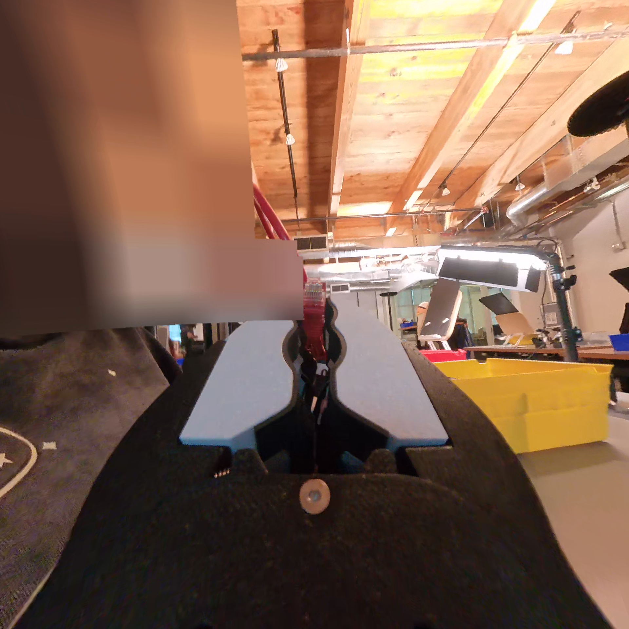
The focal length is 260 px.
| camera range to the spot at pixel (356, 77) | 2.21 m |
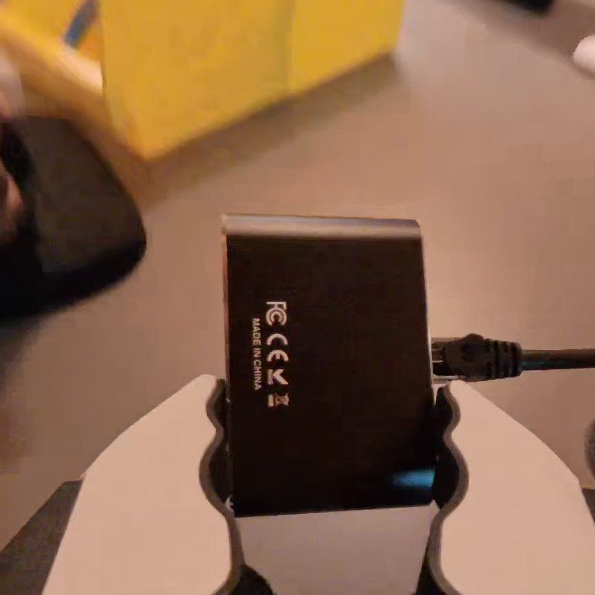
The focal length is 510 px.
| camera range to the spot at pixel (21, 421) | 0.24 m |
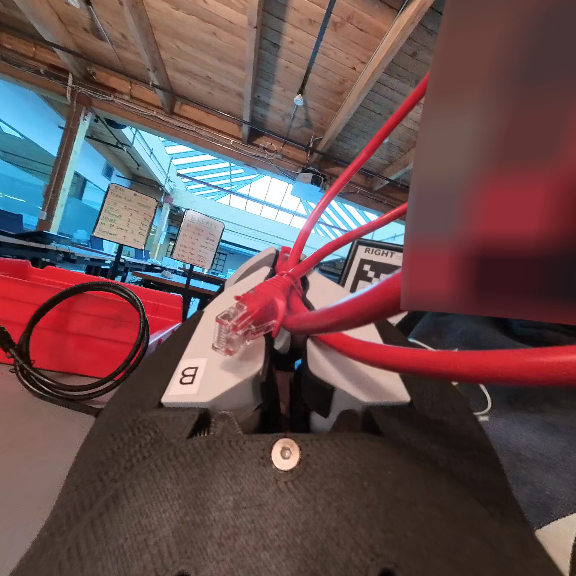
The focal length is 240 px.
| camera range to the spot at pixel (451, 338) | 0.23 m |
